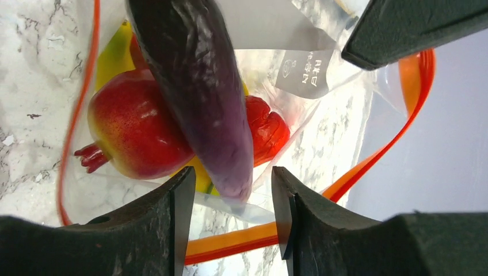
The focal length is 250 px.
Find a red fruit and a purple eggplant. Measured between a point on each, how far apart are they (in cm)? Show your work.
Red fruit: pixel (134, 129), depth ≈ 13.4 cm
Purple eggplant: pixel (180, 30), depth ≈ 9.3 cm
Difference across the image ≈ 5.0 cm
Depth difference = 13.4 - 9.3 = 4.1 cm
Straight-line distance = sqrt(difference across the image^2 + depth difference^2) = sqrt(5.0^2 + 4.1^2) = 6.5 cm
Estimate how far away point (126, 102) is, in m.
0.134
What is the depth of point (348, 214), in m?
0.075
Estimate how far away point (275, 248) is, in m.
0.454
